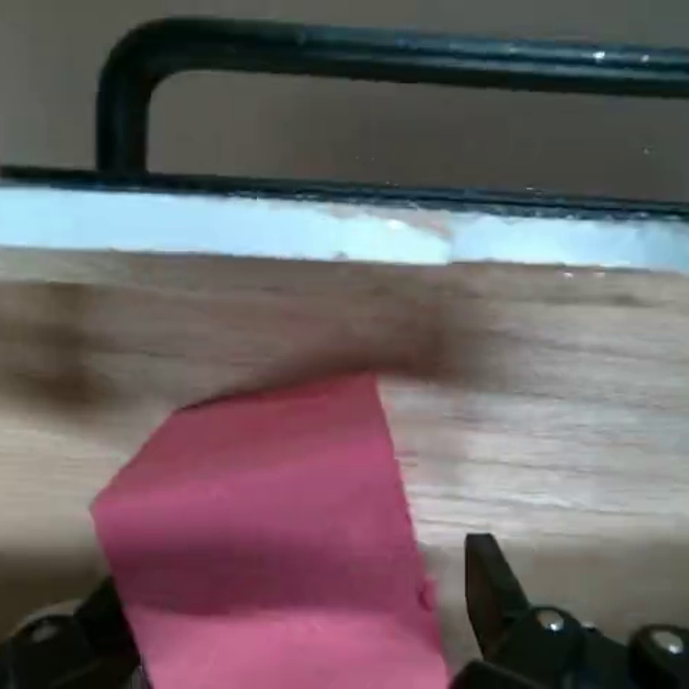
finger-to-red bag near 270,546 gap ... 4.8cm
